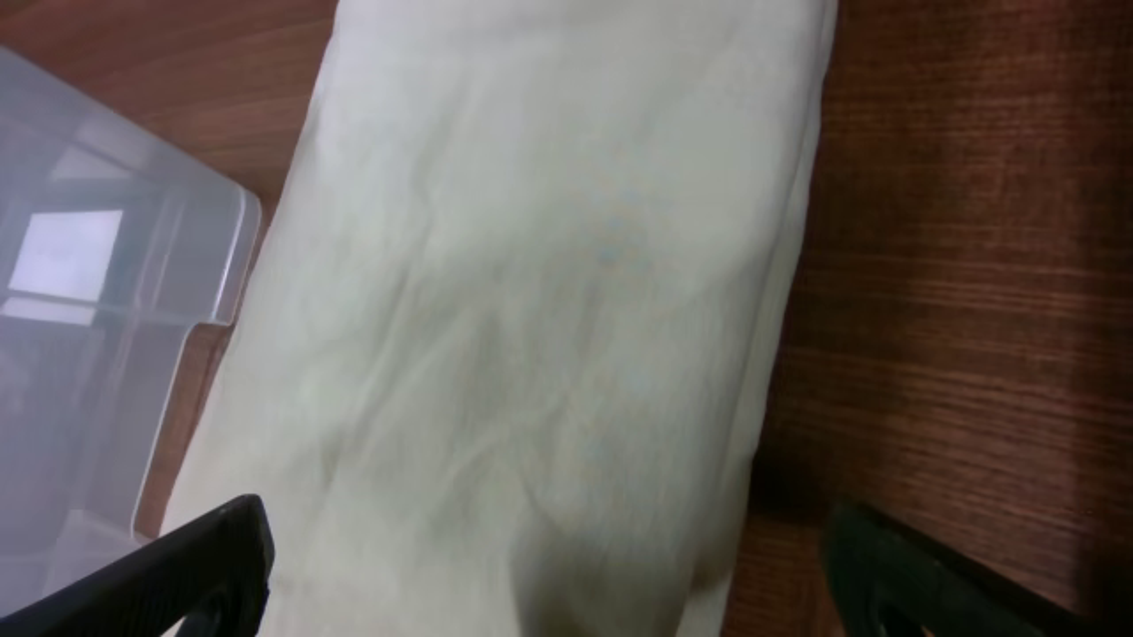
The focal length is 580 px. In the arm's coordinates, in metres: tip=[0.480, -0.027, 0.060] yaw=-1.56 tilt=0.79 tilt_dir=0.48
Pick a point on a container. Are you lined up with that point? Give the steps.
Container: pixel (128, 227)
Going straight down, the gripper lands at: (628, 513)
Gap right in the picture ≈ -0.204 m
Gap up in the picture ≈ 0.101 m
Picture right, in the arm's axes = (cos(yaw), sin(yaw)) = (cos(-1.56), sin(-1.56)) = (0.011, -1.000)
Picture up, in the arm's axes = (-sin(yaw), cos(yaw)) = (1.000, 0.011)
Move = gap right × picture right + gap up × picture up = -0.204 × (0.011, -1.000) + 0.101 × (1.000, 0.011) = (0.099, 0.205) m
Target = tip + move = (0.480, -0.027) + (0.099, 0.205) = (0.579, 0.178) m
Length of the move = √(0.099² + 0.205²) = 0.228 m
Lined up (within 0.02 m)? 0.228 ≥ 0.02, so no
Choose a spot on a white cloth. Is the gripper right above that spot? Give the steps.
White cloth: pixel (482, 422)
Going straight down, the gripper lands at: (628, 513)
Gap right in the picture ≈ -0.039 m
Gap up in the picture ≈ 0.021 m
Picture right, in the arm's axes = (cos(yaw), sin(yaw)) = (cos(-1.56), sin(-1.56)) = (0.011, -1.000)
Picture up, in the arm's axes = (-sin(yaw), cos(yaw)) = (1.000, 0.011)
Move = gap right × picture right + gap up × picture up = -0.039 × (0.011, -1.000) + 0.021 × (1.000, 0.011) = (0.021, 0.039) m
Target = tip + move = (0.480, -0.027) + (0.021, 0.039) = (0.501, 0.012) m
Length of the move = √(0.021² + 0.039²) = 0.044 m
Lined up (within 0.02 m)? 0.044 ≥ 0.02, so no
